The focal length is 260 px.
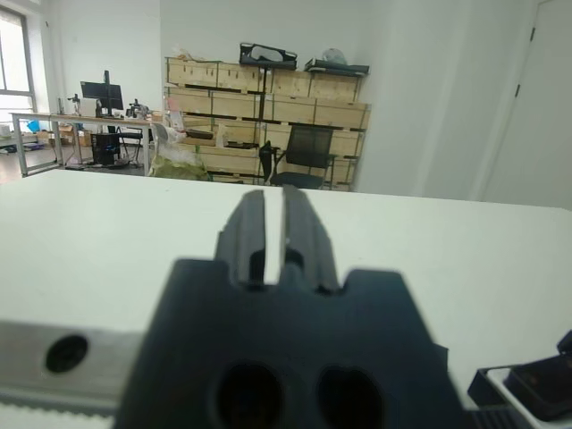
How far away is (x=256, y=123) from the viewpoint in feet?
7.990

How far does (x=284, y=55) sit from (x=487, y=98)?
167.5 centimetres

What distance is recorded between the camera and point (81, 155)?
323.6 centimetres

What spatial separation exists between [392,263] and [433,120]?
2.345m

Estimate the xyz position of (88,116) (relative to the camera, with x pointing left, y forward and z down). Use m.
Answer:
(1.797, 2.589, -0.979)

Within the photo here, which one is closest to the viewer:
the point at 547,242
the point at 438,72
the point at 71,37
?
the point at 547,242

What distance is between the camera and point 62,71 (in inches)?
126.15

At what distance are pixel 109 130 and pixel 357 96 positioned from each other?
2831 mm

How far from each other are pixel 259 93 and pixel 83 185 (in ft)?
6.927

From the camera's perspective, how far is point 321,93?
2.359 m

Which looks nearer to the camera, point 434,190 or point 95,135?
point 434,190

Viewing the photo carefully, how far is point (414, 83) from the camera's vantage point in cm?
211.5

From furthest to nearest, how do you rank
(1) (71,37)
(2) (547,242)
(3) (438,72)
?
(1) (71,37) → (3) (438,72) → (2) (547,242)

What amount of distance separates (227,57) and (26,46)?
3.081 m

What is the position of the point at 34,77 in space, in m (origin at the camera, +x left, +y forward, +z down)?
(3.131, 3.411, -1.840)

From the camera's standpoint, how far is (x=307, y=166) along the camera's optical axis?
2343 millimetres

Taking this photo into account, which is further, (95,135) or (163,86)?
(95,135)

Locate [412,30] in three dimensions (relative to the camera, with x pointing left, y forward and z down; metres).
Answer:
(-1.098, 2.015, -1.430)

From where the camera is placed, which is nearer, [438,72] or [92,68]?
[438,72]

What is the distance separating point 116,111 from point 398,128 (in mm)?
2895

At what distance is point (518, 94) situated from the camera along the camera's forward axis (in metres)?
1.981

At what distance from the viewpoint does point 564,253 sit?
41.9cm

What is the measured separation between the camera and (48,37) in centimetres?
310.7
